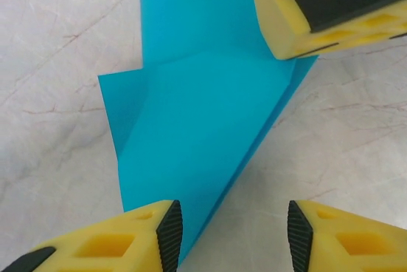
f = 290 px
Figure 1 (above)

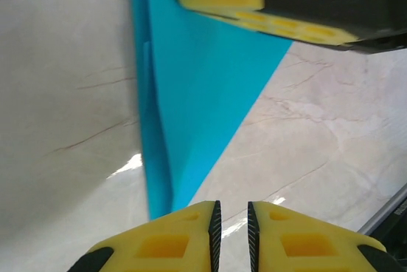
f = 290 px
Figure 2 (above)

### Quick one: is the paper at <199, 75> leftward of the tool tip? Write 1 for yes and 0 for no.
1

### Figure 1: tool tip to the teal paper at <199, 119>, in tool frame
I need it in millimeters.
15 mm to the left, 8 mm up, 49 mm forward

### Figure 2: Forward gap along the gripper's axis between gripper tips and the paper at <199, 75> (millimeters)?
47 mm

